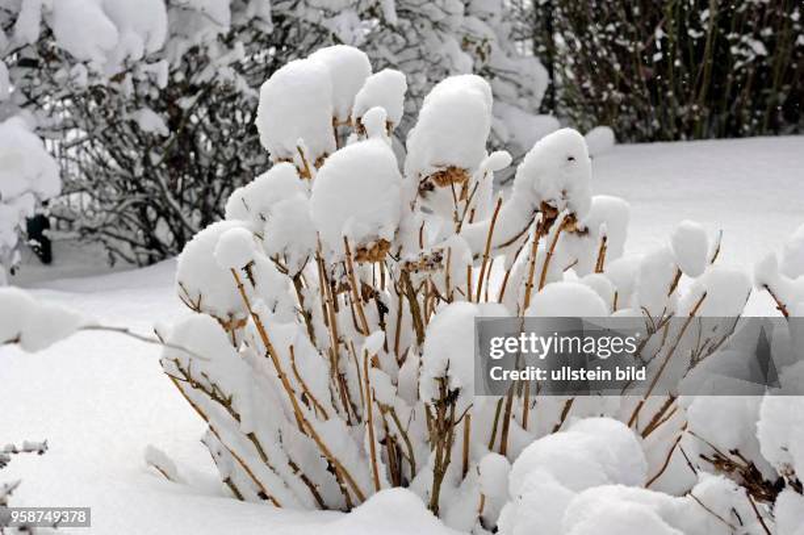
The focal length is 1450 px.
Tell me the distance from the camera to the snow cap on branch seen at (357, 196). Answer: The distance from the camera to the snow cap on branch seen at (357, 196) is 2.47 m.
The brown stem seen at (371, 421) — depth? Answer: From the lens, the brown stem seen at (371, 421) is about 2.61 m away.
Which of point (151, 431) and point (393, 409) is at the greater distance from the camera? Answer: Comparing point (393, 409) and point (151, 431), the more distant object is point (151, 431).
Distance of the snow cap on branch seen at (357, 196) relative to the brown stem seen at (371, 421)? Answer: From the brown stem seen at (371, 421) to the snow cap on branch seen at (357, 196) it is 0.42 m.
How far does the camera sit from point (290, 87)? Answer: The range from the camera to point (290, 87) is 2.76 m.
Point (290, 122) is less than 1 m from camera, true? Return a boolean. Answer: False
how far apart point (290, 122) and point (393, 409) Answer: Straight-line distance, point (290, 122) to point (393, 409): 0.59 m.
